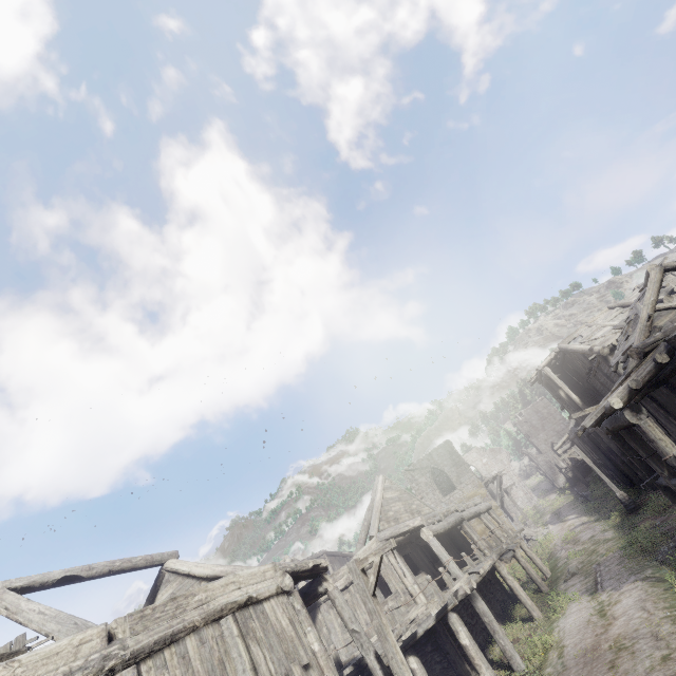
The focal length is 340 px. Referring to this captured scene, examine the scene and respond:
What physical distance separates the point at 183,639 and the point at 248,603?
74.6 inches

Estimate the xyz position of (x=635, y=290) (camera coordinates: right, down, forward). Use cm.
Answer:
(2280, -360, 2592)

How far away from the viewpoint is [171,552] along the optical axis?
1275cm

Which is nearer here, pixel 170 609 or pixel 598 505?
pixel 170 609

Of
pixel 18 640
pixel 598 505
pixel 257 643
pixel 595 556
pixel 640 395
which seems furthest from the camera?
pixel 598 505

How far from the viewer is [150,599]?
12141 mm

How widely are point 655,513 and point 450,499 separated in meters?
16.8

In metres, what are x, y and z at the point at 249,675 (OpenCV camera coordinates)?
(-1.92, 7.34, 7.35)

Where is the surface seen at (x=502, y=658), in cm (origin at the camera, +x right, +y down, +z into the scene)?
(666, 1300, 1370)

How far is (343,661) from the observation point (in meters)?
13.5

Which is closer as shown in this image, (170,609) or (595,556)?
(170,609)

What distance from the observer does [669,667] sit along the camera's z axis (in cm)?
697

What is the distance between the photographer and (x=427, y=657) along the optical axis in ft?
43.3

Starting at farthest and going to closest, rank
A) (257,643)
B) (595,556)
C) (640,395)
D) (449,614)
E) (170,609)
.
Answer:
(595,556)
(640,395)
(449,614)
(257,643)
(170,609)

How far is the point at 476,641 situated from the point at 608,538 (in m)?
11.2

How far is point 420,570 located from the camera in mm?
15703

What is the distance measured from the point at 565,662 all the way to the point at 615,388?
848 cm

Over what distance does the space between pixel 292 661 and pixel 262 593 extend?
1628 mm

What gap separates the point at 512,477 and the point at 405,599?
45444 millimetres

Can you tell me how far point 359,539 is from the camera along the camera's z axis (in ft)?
62.4

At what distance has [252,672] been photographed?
7434 mm

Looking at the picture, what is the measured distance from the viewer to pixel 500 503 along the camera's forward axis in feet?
102

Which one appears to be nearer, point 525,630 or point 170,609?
point 170,609
